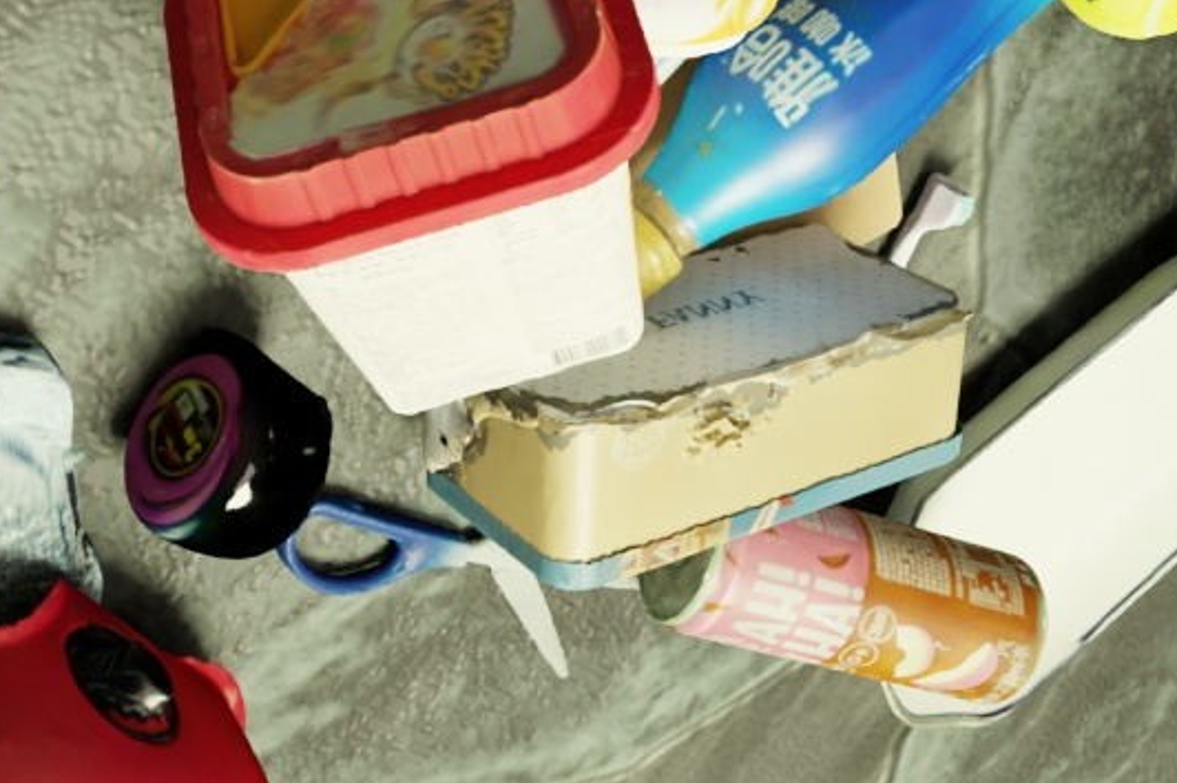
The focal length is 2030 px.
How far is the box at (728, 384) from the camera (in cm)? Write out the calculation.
Opposite edges: (440, 499), (965, 311)
Actual span ≈ 17.7 cm
Span in pixels = sqrt((965 - 440)^2 + (499 - 311)^2) = 558 px
Depth = focal length * actual span / span in pixels = 2030 * 17.7 / 558 = 64.4 cm
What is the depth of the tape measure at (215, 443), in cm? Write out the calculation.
Opposite edges: (228, 331), (228, 559)
Actual span ≈ 6.5 cm
Span in pixels = 559 - 331 = 228 px
Depth = focal length * actual span / span in pixels = 2030 * 6.5 / 228 = 57.9 cm
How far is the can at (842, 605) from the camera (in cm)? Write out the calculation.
Opposite edges: (644, 576), (1035, 669)
Actual span ≈ 14.6 cm
Span in pixels = sqrt((1035 - 644)^2 + (669 - 576)^2) = 402 px
Depth = focal length * actual span / span in pixels = 2030 * 14.6 / 402 = 73.7 cm
